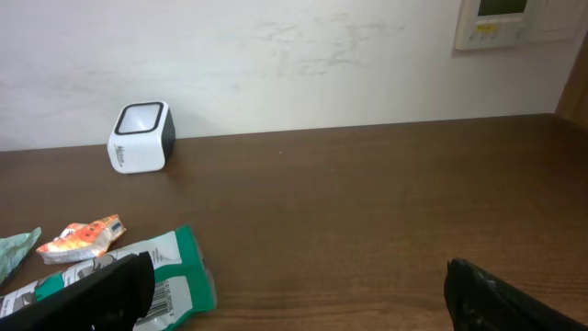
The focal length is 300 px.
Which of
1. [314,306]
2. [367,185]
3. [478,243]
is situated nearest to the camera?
[314,306]

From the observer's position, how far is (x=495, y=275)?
28.9 cm

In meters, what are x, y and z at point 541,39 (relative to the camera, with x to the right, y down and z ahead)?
(0.455, -0.226, 0.537)

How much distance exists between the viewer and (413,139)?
0.559m

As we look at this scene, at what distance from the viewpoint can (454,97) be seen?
1.968 ft

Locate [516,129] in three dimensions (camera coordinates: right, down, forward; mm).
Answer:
(435, -68, 569)

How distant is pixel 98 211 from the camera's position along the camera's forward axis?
42.5 cm

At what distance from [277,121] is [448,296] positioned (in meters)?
0.550

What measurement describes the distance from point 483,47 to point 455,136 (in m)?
0.168

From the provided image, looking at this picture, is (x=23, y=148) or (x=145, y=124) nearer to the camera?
(x=145, y=124)

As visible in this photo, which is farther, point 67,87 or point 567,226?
point 67,87

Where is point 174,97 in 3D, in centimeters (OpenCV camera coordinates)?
(-23.3, -13.2, 59.1)

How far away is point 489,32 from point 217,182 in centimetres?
54.1

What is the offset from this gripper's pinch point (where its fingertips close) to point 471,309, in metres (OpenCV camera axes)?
(0.050, 0.005, -0.014)

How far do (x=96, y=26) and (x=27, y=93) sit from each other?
21.2 centimetres

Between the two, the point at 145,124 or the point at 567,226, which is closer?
the point at 567,226

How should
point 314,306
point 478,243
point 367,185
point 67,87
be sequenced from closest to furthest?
point 314,306, point 478,243, point 367,185, point 67,87

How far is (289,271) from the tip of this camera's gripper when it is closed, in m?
0.227

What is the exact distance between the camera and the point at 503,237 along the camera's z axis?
33.0 cm

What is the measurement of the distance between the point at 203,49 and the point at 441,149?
0.463 meters

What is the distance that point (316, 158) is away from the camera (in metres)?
0.520

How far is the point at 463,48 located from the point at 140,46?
591 millimetres

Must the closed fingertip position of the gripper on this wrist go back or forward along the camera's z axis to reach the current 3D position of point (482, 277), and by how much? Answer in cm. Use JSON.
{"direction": "back", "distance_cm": 1.7}

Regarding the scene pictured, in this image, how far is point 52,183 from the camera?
0.507 metres

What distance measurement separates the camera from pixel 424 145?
535 mm

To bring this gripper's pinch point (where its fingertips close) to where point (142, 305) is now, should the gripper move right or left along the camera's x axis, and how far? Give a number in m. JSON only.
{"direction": "left", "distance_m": 0.048}

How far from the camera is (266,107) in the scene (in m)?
0.605
